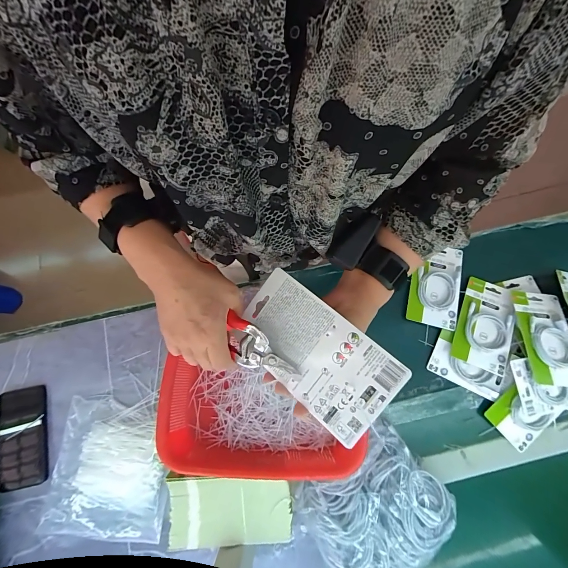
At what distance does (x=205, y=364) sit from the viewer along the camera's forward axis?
1.074 ft

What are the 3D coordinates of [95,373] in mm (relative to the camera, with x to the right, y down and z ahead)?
(-367, 174, 571)

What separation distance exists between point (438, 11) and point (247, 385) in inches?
20.97

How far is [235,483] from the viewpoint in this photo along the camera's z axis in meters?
0.448

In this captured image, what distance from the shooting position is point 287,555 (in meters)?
0.518

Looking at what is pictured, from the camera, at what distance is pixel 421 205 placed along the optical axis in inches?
12.45

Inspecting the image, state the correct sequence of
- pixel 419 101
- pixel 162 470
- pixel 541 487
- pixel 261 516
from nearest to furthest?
pixel 419 101, pixel 261 516, pixel 162 470, pixel 541 487

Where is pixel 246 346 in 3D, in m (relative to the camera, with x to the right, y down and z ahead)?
(-0.042, 0.070, 0.330)

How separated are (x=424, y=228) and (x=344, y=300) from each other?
0.382ft

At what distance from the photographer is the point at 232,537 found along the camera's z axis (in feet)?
1.413

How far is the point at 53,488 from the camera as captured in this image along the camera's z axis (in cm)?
51.8

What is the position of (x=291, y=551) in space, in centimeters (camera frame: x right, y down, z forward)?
(1.3, 47.4, 51.9)

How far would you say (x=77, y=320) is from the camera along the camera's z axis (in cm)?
59.8

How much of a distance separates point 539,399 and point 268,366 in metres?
0.523

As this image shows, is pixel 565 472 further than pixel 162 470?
Yes

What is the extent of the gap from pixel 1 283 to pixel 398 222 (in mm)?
1811

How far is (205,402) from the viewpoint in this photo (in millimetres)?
543

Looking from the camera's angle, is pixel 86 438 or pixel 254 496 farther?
pixel 86 438

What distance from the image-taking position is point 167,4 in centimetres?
13.7

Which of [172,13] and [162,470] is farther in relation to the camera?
[162,470]

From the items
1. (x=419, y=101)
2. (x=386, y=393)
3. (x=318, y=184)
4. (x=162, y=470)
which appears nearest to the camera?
(x=419, y=101)

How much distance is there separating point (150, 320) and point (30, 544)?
1.396 feet
